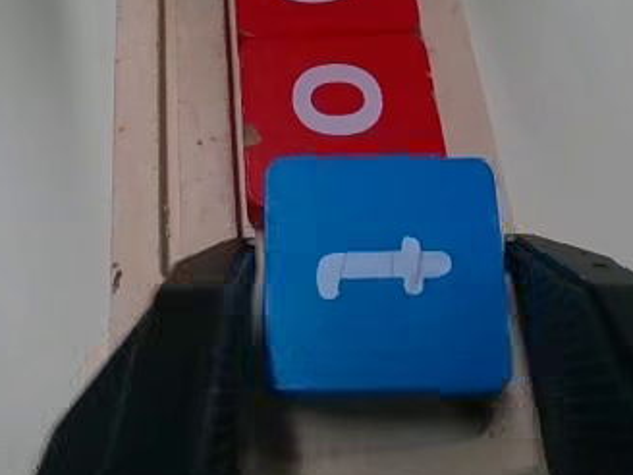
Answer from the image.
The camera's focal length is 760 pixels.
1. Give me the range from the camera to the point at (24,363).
roughly 11.3 cm
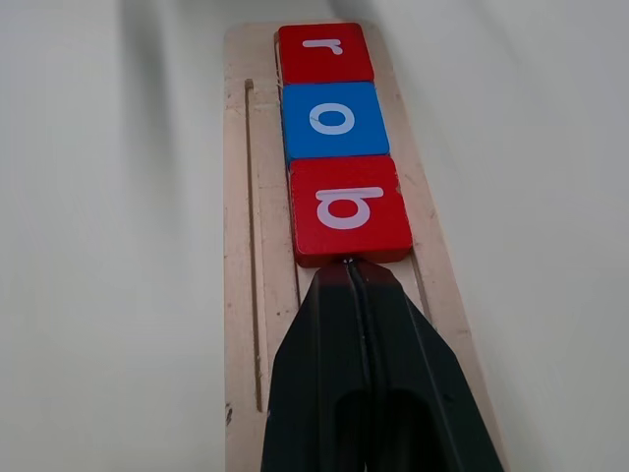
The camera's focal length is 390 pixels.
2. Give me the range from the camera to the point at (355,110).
roughly 12.5 cm
